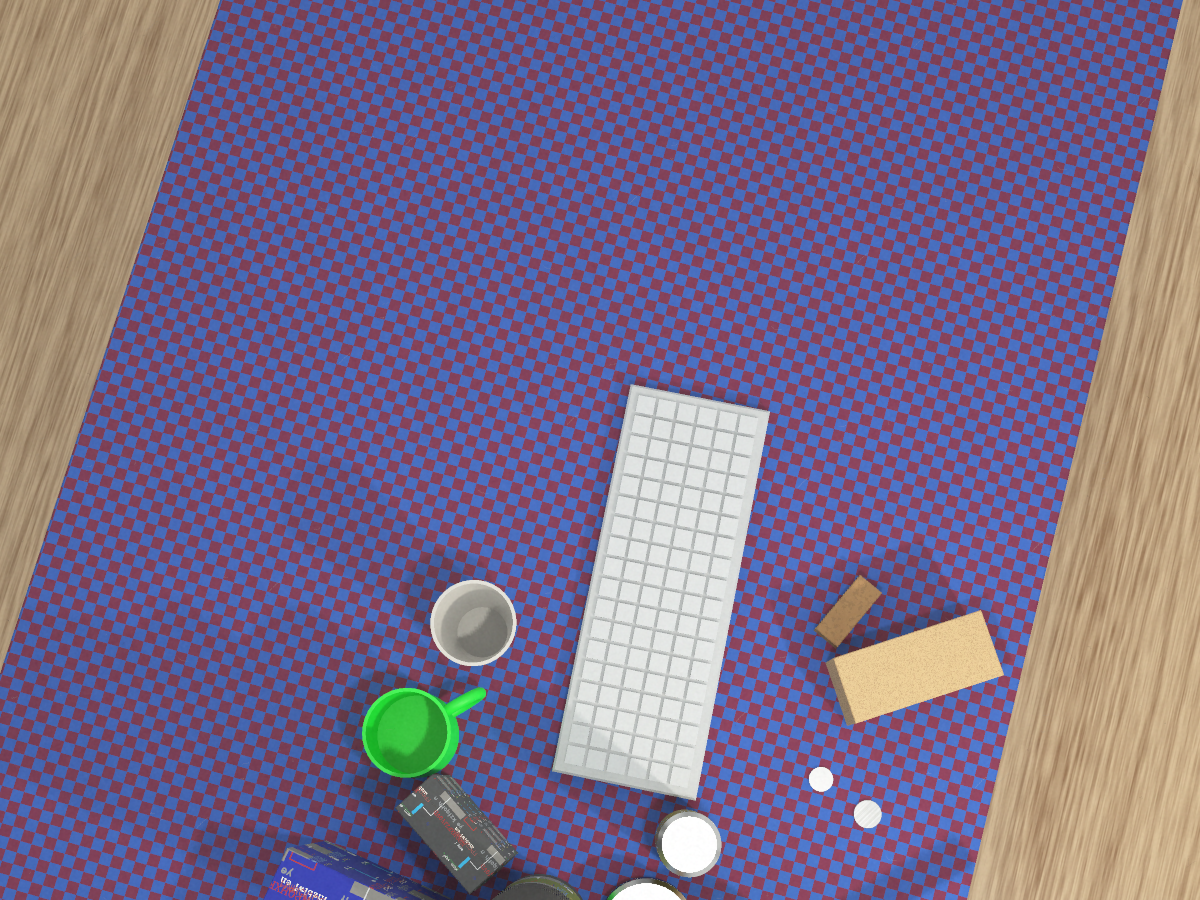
Prompt: How far does the camera sit from the surface at (731,421), in meters?
Response: 1.77 m

Prompt: From the camera, how far is the coin at (820,779), in meters?
Response: 1.73 m

Prompt: Where along the depth axis is the can at (688,843), counting from the camera, in meters?
Response: 1.59 m

